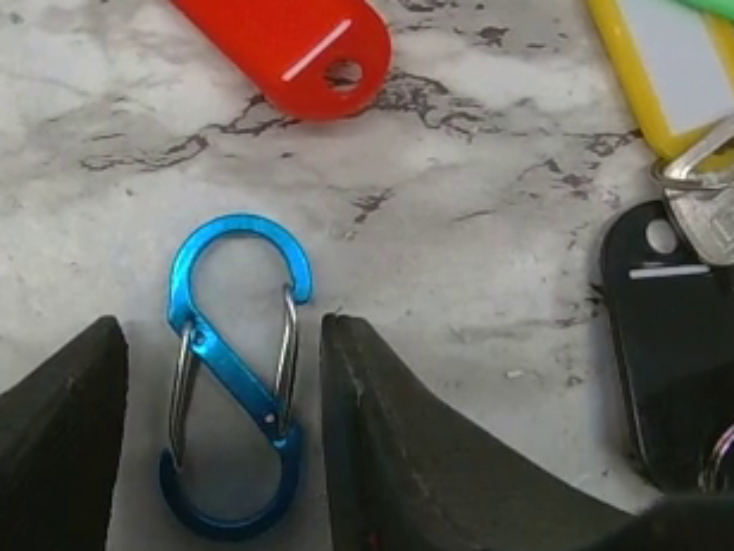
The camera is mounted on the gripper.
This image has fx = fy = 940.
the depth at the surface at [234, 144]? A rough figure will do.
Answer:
154 millimetres
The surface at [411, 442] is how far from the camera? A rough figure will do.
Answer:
94 millimetres
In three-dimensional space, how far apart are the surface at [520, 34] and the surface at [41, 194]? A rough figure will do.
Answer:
85 millimetres
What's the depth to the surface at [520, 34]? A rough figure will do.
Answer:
161 millimetres
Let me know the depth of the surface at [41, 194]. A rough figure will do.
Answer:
150 millimetres
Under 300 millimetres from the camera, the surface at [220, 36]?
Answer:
yes
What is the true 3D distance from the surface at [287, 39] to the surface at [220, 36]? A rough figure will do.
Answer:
11 millimetres
